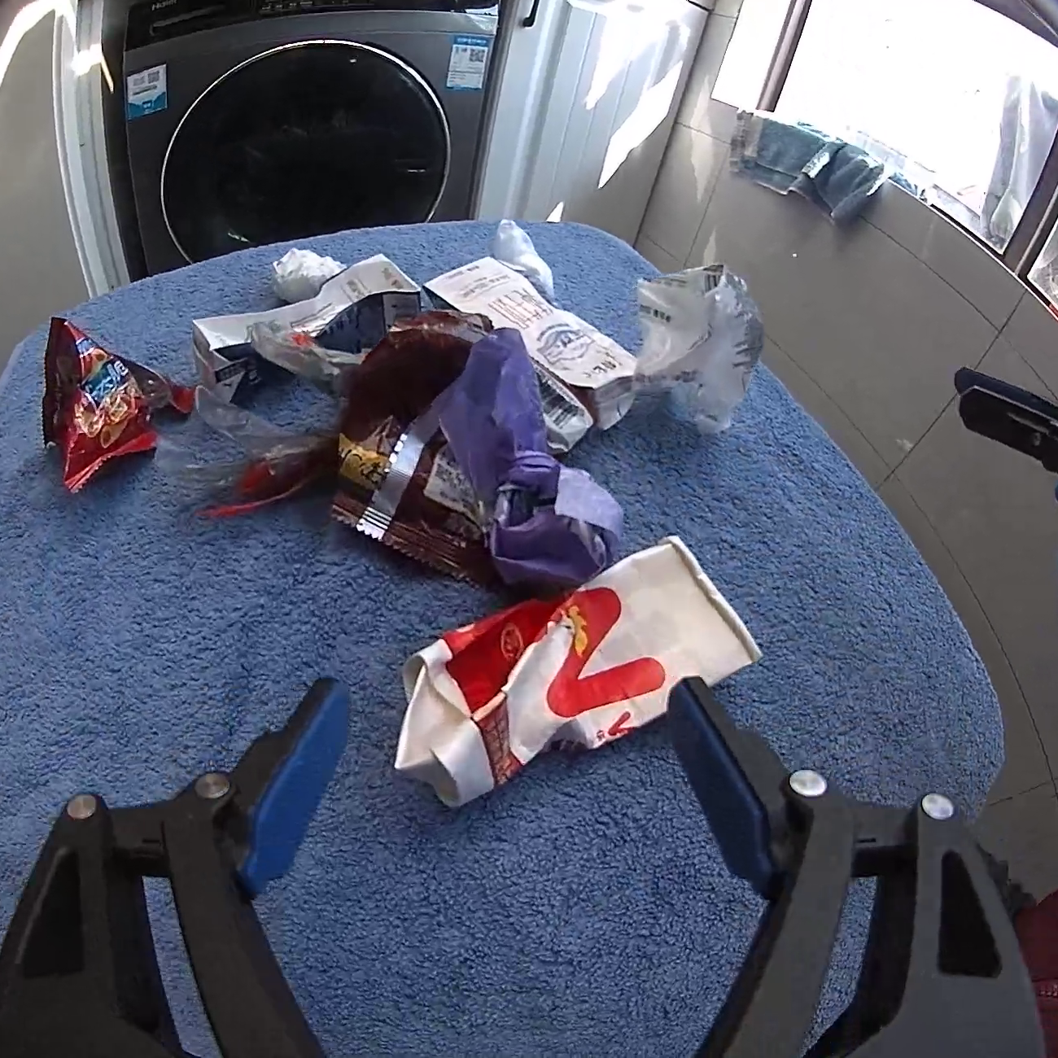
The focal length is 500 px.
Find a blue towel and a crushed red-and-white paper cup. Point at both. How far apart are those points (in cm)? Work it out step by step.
Blue towel: at (117, 640), depth ≈ 15.3 cm
Crushed red-and-white paper cup: at (583, 666), depth ≈ 16.6 cm
Difference across the image ≈ 18.3 cm
Depth difference = 16.6 - 15.3 = 1.3 cm
Straight-line distance = √(difference across the image² + depth difference²) = √(18.3² + 1.3²) = 18.3 cm
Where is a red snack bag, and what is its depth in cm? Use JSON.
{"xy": [94, 405], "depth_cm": 16.7}
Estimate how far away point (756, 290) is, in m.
0.759
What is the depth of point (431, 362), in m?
0.188
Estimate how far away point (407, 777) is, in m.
0.153
